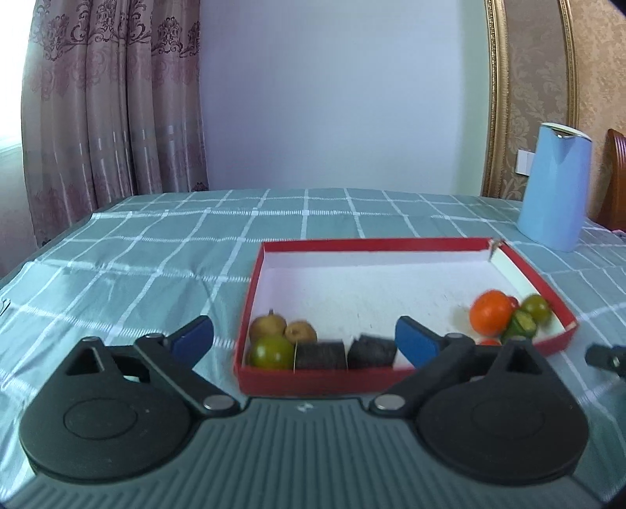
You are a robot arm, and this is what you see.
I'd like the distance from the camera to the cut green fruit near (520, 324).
0.196 m

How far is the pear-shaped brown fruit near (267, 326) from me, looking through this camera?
0.214 m

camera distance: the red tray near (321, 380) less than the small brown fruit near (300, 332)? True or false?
True

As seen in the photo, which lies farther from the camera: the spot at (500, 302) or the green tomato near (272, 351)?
The spot at (500, 302)

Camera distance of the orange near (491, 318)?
0.212 m

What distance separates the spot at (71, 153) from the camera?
0.644 m

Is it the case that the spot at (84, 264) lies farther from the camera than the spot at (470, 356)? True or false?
True

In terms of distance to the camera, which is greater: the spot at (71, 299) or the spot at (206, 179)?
The spot at (206, 179)

